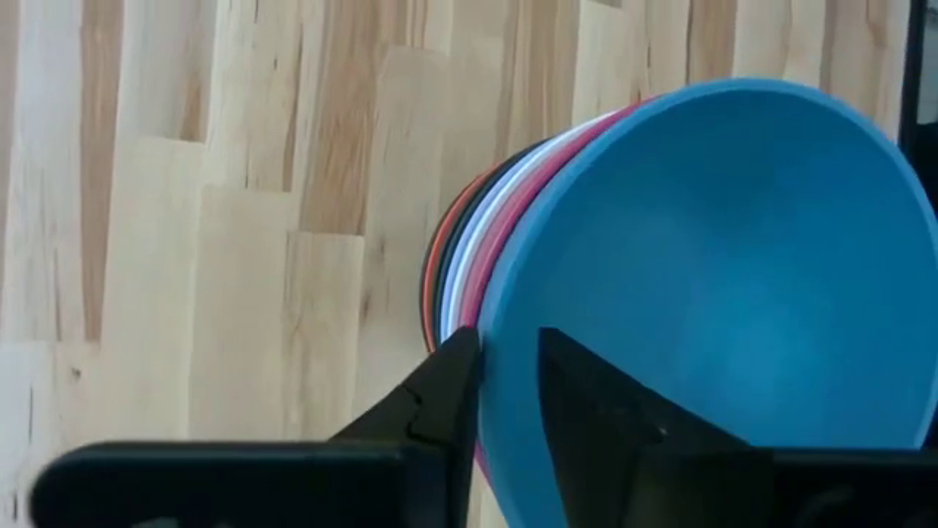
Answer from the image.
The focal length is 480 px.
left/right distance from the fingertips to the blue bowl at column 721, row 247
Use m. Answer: 0.081 m to the right
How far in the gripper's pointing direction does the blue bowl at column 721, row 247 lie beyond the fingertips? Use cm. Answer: 7.0 cm
